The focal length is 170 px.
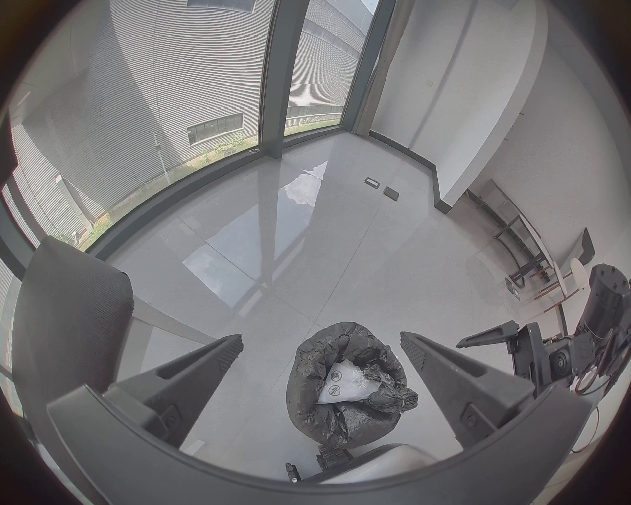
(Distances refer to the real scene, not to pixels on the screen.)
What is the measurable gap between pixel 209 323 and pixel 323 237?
0.574m

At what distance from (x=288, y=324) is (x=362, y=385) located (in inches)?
12.41

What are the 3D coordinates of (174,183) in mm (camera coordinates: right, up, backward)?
(-715, 350, -673)

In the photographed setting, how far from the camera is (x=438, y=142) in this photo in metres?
1.620

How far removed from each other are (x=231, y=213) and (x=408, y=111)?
92.53 inches

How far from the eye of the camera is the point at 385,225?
945 millimetres

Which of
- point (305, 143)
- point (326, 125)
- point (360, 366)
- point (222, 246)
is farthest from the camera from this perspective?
point (326, 125)

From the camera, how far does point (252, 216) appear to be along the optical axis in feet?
2.497

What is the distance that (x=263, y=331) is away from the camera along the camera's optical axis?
0.502 m

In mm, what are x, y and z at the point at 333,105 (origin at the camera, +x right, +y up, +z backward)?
(196, 1576, -1460)

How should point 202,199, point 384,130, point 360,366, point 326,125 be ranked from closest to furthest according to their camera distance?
point 360,366
point 202,199
point 326,125
point 384,130

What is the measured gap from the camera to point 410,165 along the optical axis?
176.0 centimetres

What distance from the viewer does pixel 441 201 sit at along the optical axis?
1.210 m

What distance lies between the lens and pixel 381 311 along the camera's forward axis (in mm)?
627

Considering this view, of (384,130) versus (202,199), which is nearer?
(202,199)

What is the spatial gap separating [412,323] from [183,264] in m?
0.946

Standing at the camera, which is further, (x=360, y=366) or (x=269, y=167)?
(x=269, y=167)

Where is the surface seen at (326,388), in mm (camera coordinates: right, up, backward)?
(22, -263, -275)

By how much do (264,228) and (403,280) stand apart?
26.86 inches

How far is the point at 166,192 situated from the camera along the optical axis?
64.8cm

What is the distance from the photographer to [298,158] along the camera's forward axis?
1181 mm

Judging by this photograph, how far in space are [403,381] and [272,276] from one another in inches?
20.38

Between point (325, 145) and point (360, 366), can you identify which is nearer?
point (360, 366)
